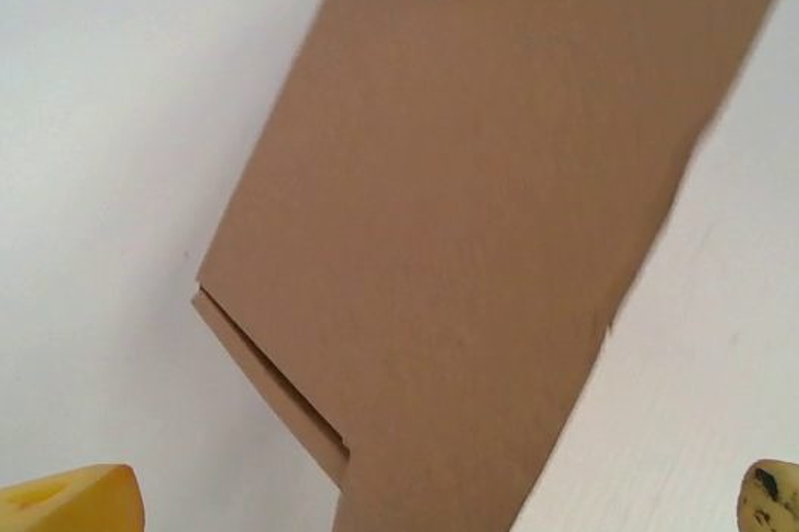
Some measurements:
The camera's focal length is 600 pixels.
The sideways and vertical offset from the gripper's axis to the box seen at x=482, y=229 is 0.8 centimetres to the right and 2.7 centimetres up.
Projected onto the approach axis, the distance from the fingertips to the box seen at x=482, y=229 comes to 4.3 centimetres.
